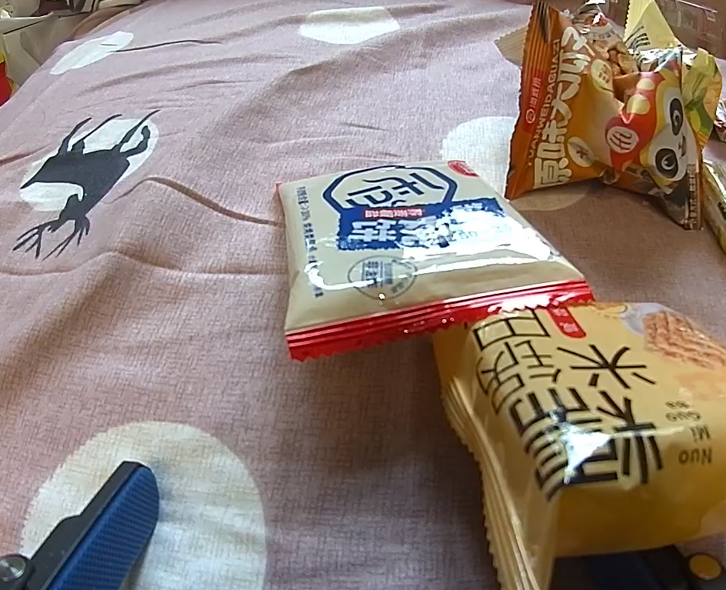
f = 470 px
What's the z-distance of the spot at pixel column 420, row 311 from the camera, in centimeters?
10.5 cm
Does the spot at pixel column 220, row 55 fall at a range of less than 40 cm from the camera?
yes
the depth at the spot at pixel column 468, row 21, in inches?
11.4 in
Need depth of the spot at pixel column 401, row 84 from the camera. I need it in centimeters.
23.1 cm
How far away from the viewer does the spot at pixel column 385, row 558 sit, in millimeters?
91 mm
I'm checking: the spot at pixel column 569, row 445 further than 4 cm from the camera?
yes
